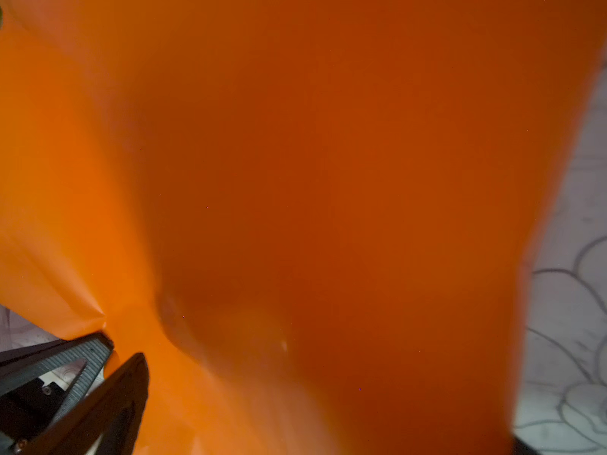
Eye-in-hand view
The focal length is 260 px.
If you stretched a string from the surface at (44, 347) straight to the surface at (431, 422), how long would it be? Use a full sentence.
The surface at (44, 347) and the surface at (431, 422) sit about 8.3 inches from each other.

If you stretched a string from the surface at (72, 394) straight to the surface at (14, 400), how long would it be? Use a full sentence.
The estimated distance from the surface at (14, 400) to the surface at (72, 394) is 1.4 inches.

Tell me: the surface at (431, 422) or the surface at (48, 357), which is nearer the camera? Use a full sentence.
Of the surface at (48, 357) and the surface at (431, 422), the one nearer the lens is the surface at (431, 422).

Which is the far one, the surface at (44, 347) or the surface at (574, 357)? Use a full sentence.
When the surface at (44, 347) and the surface at (574, 357) are compared by camera distance, the farther is the surface at (44, 347).

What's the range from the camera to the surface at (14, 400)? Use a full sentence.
The surface at (14, 400) sits 5.5 inches from the camera.

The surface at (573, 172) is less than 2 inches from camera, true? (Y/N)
N

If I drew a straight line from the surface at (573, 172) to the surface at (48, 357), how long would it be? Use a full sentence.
The direct distance between the surface at (573, 172) and the surface at (48, 357) works out to 9.6 inches.

